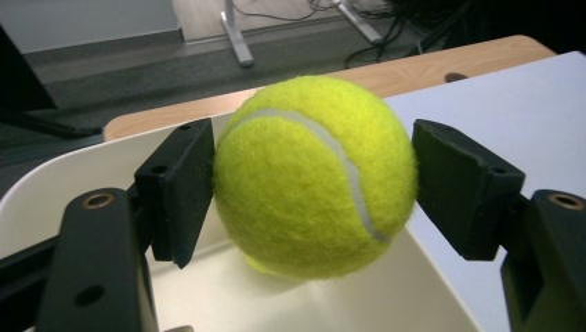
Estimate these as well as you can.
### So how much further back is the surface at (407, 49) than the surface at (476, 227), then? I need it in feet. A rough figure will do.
6

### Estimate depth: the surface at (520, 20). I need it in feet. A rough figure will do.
4

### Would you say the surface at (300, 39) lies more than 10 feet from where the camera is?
no

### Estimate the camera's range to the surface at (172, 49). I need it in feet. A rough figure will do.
5

